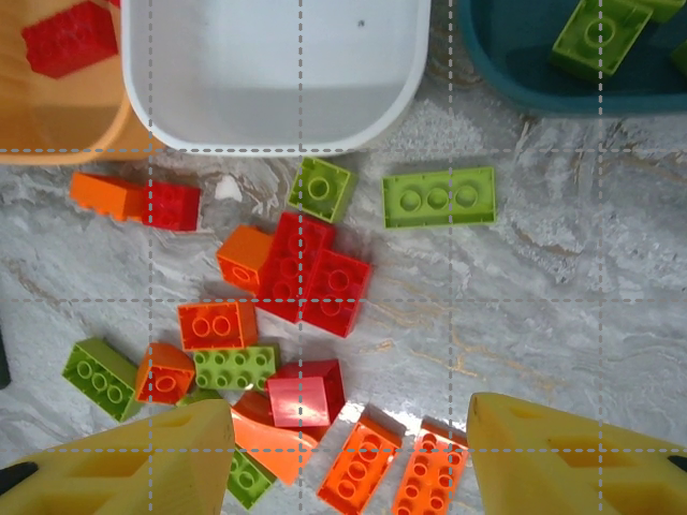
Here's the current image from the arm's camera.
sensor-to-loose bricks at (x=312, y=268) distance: 9.9 inches.
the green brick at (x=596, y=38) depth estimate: 8.0 inches.
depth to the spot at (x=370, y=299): 10.6 inches.
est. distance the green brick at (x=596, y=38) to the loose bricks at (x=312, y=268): 7.5 inches.
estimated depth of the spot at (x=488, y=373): 10.0 inches.
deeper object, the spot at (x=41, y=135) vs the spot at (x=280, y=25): The spot at (x=41, y=135).
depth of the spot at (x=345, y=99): 10.2 inches.
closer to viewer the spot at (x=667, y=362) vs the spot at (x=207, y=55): The spot at (x=667, y=362).
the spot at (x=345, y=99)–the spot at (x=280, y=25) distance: 2.6 inches.
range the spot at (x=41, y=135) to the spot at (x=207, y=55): 6.3 inches.
